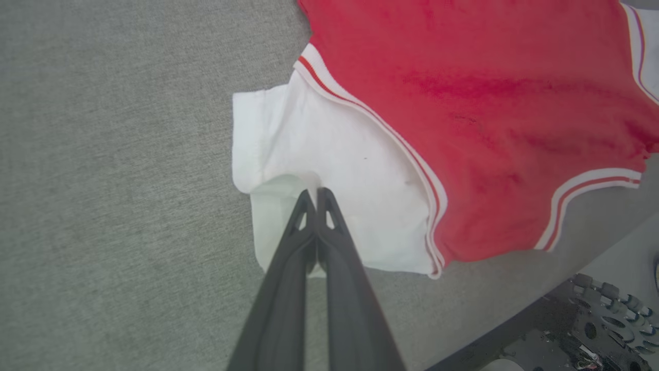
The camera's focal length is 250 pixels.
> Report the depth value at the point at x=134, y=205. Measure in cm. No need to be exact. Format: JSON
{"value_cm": 13}
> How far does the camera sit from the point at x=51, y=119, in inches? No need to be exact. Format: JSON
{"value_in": 5}
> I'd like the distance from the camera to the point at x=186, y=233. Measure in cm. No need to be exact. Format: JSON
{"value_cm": 13}
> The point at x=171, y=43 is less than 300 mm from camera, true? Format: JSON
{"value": true}
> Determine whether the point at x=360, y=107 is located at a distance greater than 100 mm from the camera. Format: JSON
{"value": true}
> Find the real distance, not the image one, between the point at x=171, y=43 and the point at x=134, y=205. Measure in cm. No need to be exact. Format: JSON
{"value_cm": 11}
